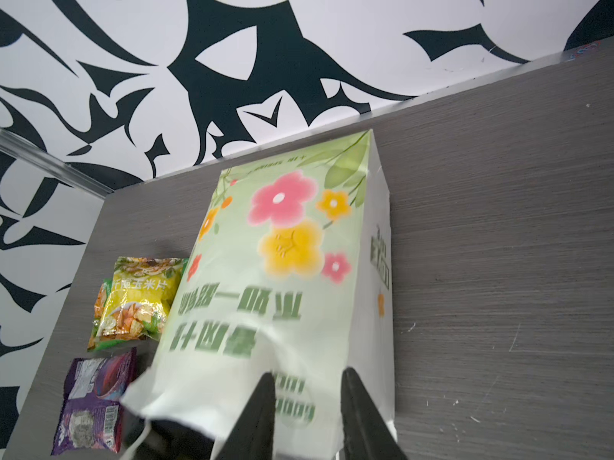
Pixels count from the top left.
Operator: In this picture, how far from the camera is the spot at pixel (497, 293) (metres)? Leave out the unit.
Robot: 0.265
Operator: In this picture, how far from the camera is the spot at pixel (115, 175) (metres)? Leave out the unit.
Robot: 0.700
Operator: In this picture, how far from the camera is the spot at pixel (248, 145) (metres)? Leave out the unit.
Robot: 0.563
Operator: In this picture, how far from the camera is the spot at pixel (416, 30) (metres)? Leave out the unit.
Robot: 0.353
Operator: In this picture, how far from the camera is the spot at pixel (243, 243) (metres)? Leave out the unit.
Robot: 0.247
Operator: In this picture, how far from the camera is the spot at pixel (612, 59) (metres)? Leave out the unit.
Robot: 0.308
